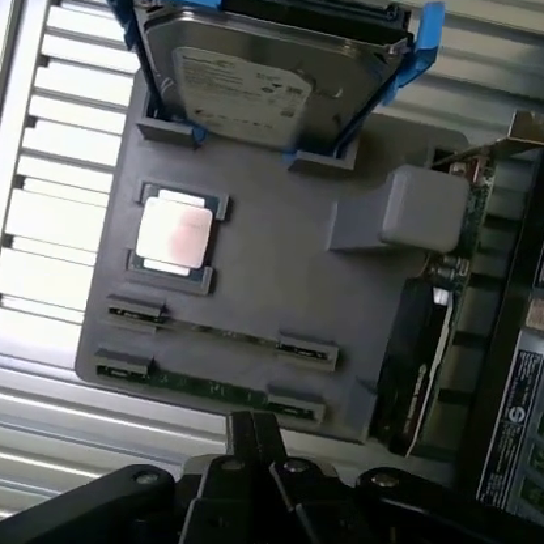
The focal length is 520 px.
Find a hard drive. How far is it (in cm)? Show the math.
Location: (283, 67)
Endpoints: (126, 30), (390, 89)
Size in pixels = sqrt((390 - 126)^2 + (89 - 30)^2) = 271 px
True size ≈ 10.7 cm
Depth = focal length * true size / size in pixels = 520 * 10.7 / 271 = 20.5 cm
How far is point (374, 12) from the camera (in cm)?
17.6
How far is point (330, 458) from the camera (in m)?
0.339
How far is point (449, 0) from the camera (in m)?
0.328
